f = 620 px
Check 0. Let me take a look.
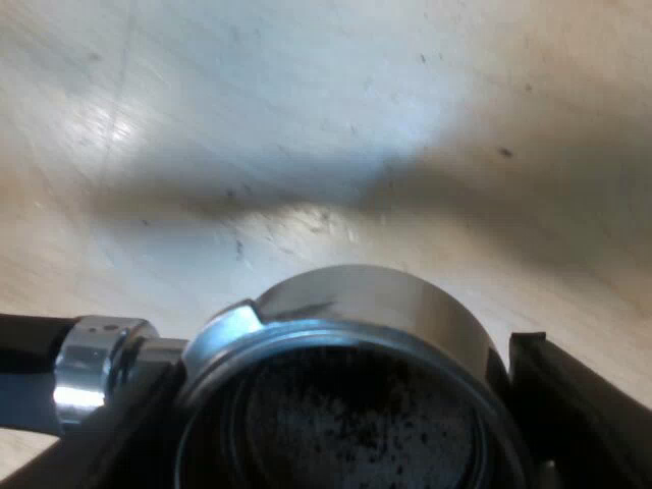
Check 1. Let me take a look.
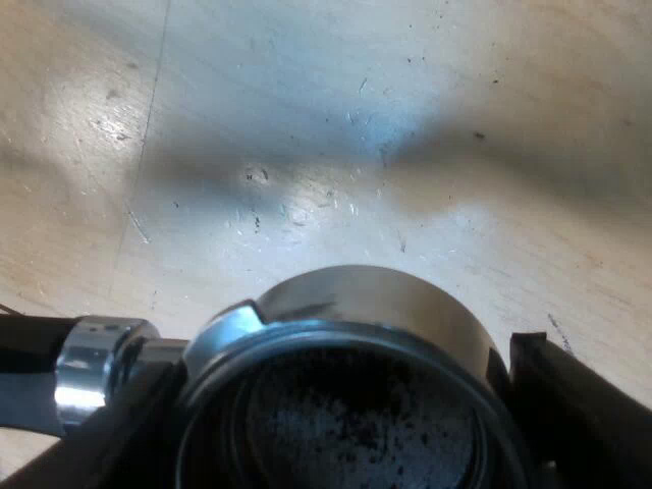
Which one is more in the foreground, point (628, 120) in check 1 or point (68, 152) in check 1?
point (628, 120) in check 1
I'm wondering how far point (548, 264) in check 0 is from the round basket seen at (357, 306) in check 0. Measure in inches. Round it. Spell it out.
six inches
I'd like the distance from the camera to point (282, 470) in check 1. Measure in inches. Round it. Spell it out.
five inches
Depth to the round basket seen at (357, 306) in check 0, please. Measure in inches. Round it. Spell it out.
four inches
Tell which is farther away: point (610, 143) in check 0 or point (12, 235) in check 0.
point (12, 235) in check 0
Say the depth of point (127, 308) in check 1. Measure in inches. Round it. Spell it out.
thirteen inches
